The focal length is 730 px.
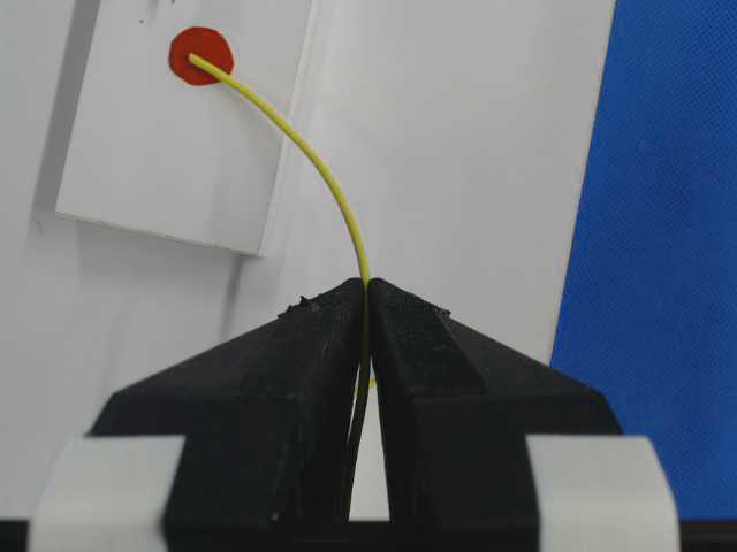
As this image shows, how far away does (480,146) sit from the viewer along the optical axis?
0.710 ft

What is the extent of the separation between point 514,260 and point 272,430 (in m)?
0.16

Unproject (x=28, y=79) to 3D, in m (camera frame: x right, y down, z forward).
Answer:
(-0.093, -0.055, 0.208)

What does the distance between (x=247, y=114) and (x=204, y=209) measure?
2.8 centimetres

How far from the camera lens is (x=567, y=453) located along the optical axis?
6.8 cm

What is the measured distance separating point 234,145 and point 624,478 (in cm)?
14.9

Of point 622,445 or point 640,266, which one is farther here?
point 640,266

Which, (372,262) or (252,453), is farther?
(372,262)

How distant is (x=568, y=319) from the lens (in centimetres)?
22.4

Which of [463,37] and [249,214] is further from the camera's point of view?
[463,37]

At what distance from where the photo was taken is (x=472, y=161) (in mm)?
216

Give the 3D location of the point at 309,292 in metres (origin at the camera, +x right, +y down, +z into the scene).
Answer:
(-0.013, 0.006, 0.212)

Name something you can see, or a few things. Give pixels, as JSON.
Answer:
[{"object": "solder", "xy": [331, 179]}]

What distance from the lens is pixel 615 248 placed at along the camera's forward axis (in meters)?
0.23

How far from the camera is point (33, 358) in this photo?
20.6 centimetres

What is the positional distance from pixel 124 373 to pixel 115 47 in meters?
0.09

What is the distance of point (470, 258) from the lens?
0.21m

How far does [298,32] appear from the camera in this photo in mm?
194
